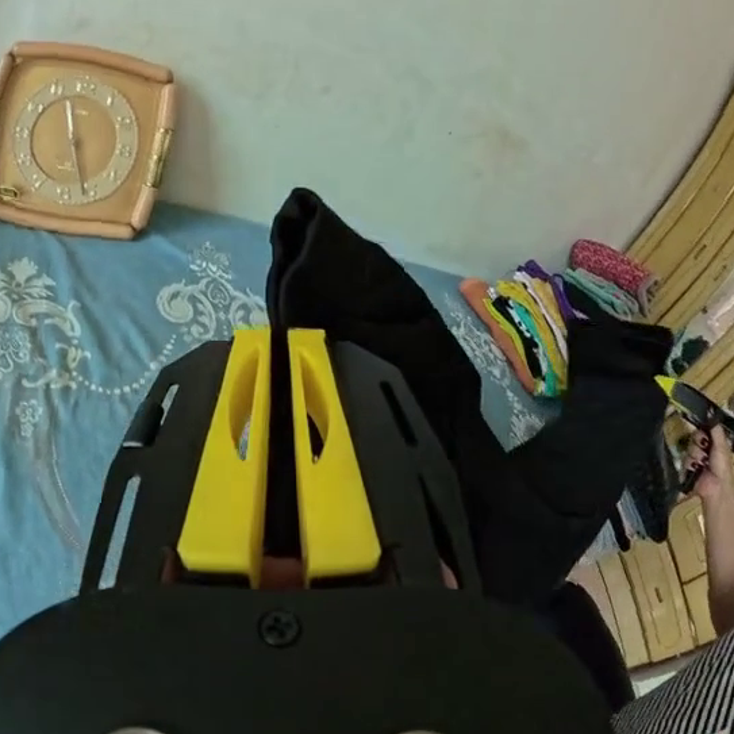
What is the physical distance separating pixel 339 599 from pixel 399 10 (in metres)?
0.99

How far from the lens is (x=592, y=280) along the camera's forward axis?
1.40 m

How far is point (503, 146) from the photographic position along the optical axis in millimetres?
1013

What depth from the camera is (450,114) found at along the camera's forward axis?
87.7cm

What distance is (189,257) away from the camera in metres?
0.73

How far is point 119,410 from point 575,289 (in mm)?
1437

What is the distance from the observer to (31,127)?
17.43 inches

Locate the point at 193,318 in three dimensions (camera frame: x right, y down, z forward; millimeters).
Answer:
(-317, -89, 646)

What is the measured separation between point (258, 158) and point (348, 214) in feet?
1.04

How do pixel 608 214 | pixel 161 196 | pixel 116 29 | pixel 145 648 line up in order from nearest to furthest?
pixel 145 648 < pixel 116 29 < pixel 161 196 < pixel 608 214

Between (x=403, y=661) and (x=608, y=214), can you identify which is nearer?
(x=403, y=661)

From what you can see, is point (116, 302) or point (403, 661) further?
point (116, 302)

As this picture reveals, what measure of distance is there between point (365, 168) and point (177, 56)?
547mm

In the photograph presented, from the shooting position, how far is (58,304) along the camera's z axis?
1.609 feet

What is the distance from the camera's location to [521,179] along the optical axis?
3.734 feet

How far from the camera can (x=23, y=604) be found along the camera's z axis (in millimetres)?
255

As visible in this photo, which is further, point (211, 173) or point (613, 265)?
point (613, 265)

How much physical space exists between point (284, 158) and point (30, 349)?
71.1 centimetres

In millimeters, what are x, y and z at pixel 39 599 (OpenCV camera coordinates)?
(-345, 277, 271)

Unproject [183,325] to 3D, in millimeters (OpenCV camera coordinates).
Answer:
(-328, -74, 624)

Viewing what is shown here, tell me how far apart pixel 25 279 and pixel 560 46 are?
1425 millimetres

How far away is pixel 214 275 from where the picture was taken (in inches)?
29.01

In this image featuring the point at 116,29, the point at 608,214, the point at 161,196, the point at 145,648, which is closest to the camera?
the point at 145,648
